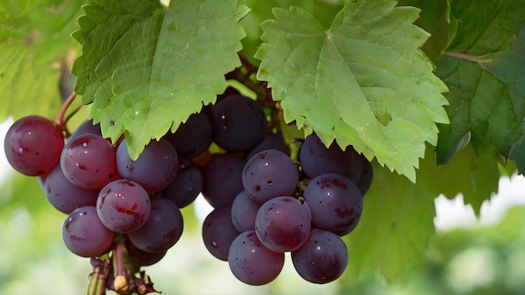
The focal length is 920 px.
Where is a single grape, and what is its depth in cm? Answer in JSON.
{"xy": [149, 165], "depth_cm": 31.6}
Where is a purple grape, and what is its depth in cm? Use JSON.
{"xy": [329, 159], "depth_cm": 32.3}
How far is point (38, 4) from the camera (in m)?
0.376
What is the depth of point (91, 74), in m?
0.305
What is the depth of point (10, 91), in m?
0.394
